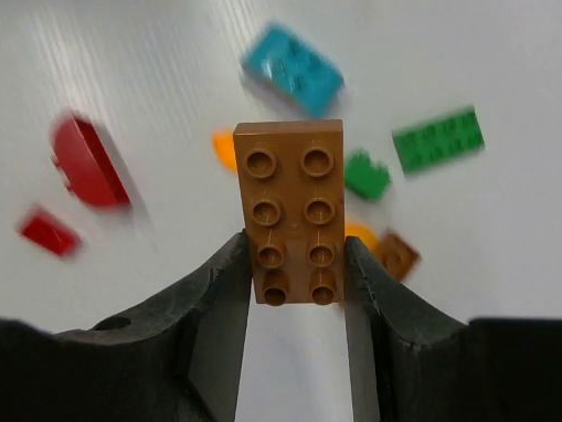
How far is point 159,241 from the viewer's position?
0.963 ft

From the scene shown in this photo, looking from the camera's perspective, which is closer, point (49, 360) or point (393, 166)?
point (49, 360)

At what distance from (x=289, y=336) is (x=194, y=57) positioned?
0.199 m

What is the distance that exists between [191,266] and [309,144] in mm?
196

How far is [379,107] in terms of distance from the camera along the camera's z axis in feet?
0.976

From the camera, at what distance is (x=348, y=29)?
0.954 feet

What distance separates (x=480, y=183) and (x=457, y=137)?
0.039 metres

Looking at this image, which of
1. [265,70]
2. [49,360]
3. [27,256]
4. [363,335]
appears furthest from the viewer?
[27,256]

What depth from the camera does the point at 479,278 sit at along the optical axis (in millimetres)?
315

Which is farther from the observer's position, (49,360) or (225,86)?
(225,86)

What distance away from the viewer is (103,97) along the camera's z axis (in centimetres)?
28.3

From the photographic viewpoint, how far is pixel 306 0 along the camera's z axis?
0.287m

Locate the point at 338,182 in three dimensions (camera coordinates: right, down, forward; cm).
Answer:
(1.7, -0.8, 12.5)

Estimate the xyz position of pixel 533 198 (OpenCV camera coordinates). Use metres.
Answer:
(0.191, -0.009, 0.313)

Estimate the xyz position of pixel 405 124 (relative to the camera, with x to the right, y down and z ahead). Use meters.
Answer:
(0.088, -0.061, 0.300)

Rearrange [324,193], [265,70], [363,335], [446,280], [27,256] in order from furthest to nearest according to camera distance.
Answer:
1. [446,280]
2. [27,256]
3. [265,70]
4. [324,193]
5. [363,335]

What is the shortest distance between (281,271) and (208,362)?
5.5 cm

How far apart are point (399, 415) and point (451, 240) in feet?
0.890

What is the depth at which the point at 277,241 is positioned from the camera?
135 millimetres

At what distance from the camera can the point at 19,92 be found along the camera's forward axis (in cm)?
27.9

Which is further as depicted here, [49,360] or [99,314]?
[99,314]

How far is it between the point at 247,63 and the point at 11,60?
14.7 centimetres

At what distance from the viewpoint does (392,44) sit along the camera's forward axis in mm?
294
